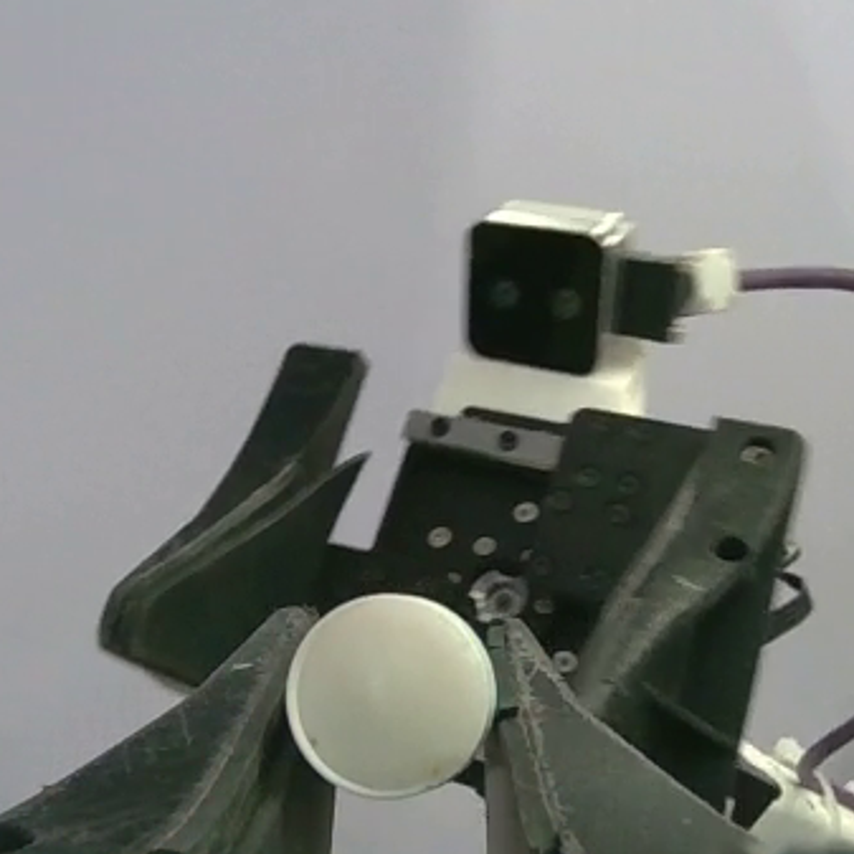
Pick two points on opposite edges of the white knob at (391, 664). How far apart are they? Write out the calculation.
True span ≈ 1.8 cm
Edges: (391, 594), (391, 796)
Span in the image = 796 − 594 = 202 px
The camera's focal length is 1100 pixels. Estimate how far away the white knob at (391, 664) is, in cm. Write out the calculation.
Distance from the camera = focal length × true span / span in the image = 1100 × 1.8 / 202 = 9.8 cm
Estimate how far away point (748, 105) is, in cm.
80.1
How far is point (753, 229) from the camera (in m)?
0.81
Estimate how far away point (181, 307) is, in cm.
79.2
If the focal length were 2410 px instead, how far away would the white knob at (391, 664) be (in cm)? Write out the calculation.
Distance from the camera = focal length × true span / span in the image = 2410 × 1.8 / 202 = 21.5 cm
